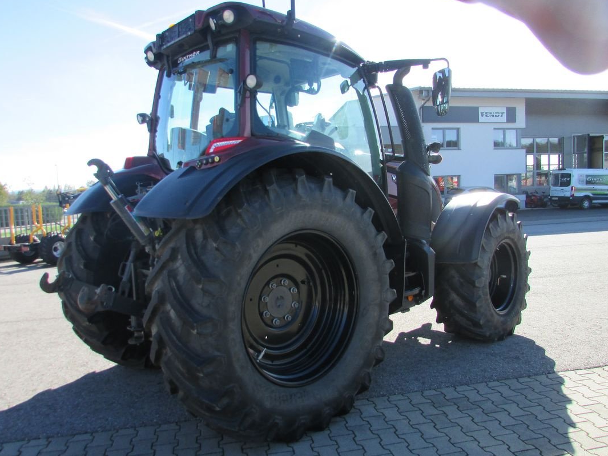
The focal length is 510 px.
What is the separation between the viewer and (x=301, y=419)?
2783 millimetres

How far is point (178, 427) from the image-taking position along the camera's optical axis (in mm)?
3063

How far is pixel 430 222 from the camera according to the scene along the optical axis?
4212 millimetres

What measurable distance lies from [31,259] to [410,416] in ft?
39.1

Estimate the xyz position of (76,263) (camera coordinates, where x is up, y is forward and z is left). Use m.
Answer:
(-0.26, 3.63, 1.62)

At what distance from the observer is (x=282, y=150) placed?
279 cm

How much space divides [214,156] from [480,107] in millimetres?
26842

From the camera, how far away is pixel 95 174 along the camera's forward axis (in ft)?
9.64

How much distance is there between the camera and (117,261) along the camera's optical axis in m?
3.82

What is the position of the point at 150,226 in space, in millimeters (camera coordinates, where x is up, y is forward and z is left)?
(7, 3255, 983)

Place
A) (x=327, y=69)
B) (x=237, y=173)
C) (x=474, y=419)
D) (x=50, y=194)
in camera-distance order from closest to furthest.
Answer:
(x=237, y=173) < (x=474, y=419) < (x=327, y=69) < (x=50, y=194)

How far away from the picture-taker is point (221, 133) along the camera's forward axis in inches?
127

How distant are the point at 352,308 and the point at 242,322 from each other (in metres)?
0.77

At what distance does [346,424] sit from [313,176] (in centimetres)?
153

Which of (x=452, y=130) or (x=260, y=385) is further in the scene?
(x=452, y=130)

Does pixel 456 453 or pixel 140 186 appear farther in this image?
pixel 140 186

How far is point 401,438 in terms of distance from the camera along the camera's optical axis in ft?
9.28

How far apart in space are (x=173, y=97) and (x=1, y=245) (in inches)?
500

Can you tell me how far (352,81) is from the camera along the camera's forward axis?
12.7 ft

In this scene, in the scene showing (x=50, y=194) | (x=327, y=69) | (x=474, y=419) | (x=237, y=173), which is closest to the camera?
(x=237, y=173)

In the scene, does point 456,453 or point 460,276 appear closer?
point 456,453

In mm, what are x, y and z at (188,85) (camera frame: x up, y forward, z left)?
(1015, 3617, 819)

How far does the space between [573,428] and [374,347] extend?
1205 mm
